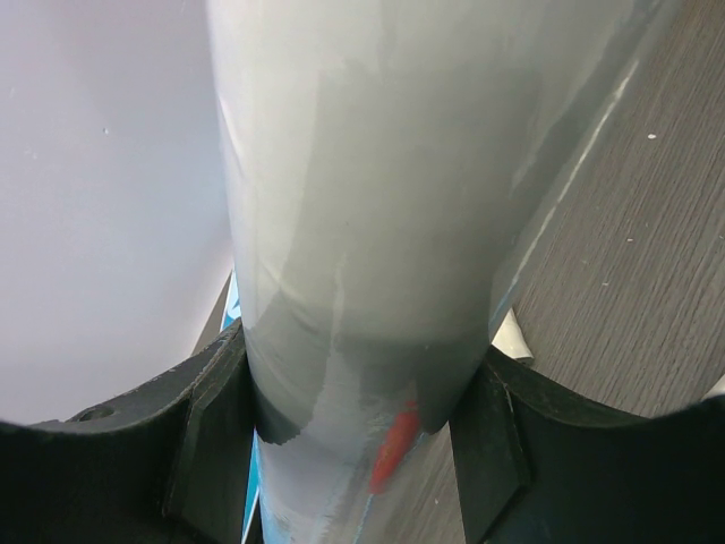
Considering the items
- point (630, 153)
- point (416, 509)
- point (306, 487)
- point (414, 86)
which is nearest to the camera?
point (414, 86)

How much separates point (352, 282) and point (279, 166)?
2.1cm

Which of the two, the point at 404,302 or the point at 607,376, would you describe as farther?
the point at 607,376

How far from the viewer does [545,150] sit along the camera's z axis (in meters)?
0.06

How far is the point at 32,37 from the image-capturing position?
0.52 meters

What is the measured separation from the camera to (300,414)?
0.328ft

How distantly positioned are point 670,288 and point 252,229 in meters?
0.29

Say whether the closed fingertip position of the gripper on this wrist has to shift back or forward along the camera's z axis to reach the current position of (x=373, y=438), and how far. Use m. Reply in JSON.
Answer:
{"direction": "back", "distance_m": 0.049}

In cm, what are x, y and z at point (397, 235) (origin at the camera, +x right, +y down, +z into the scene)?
(0.5, -0.6, 6.3)

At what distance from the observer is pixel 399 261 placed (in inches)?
2.60

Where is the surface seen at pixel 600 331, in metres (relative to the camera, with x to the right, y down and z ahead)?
(0.159, 0.038, 0.296)

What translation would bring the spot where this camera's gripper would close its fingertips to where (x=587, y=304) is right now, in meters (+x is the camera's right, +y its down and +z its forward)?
(0.159, 0.002, 0.158)

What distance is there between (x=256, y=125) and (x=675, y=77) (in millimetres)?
370

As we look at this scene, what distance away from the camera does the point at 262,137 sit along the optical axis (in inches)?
2.40

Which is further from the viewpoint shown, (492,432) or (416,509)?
(416,509)

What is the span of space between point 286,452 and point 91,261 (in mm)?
622

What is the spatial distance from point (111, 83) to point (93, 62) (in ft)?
0.09

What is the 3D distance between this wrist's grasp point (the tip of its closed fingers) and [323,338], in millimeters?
71

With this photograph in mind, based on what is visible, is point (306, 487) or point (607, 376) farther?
point (607, 376)

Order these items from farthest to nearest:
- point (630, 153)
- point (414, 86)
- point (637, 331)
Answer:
point (630, 153)
point (637, 331)
point (414, 86)

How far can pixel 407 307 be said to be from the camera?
72 mm

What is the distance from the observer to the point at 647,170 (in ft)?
1.01

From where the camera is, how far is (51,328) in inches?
24.13

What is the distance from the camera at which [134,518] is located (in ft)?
0.20

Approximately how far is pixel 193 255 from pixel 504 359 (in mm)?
670

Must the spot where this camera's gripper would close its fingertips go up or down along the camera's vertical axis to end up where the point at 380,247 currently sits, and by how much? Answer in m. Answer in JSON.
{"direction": "up", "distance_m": 0.022}

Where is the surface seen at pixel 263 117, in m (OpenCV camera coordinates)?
(-0.013, -0.021, 0.059)
